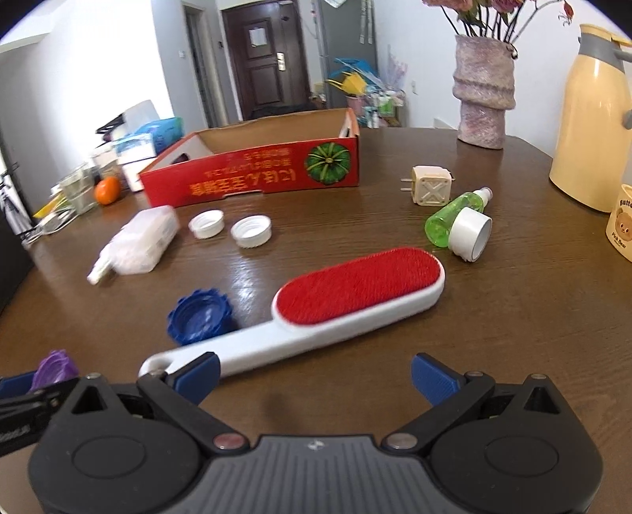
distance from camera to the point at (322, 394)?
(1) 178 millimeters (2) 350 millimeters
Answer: (1) 178 millimeters
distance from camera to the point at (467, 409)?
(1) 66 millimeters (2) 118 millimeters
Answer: (1) 66 millimeters
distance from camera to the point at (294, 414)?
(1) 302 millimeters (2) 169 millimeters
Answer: (2) 169 millimeters
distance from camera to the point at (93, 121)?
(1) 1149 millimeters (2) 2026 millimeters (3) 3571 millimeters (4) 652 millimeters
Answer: (2) 2026 millimeters
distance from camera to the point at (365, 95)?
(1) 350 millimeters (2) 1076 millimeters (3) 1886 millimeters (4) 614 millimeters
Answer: (3) 1886 millimeters
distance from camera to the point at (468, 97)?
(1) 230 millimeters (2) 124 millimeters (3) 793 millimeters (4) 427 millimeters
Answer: (4) 427 millimeters
